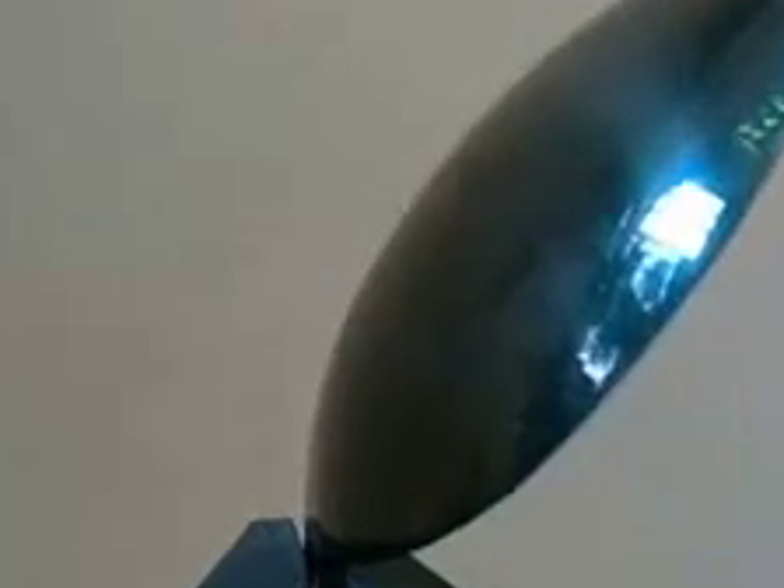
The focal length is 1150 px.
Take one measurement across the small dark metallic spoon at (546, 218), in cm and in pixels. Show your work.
True size ≈ 2.2 cm
Endpoints: (460, 149), (671, 318)
Size in the image = sqrt((671 - 460)^2 + (318 - 149)^2) = 270 px
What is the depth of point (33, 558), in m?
0.15
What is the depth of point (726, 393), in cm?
17.0
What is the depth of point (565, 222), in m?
0.08
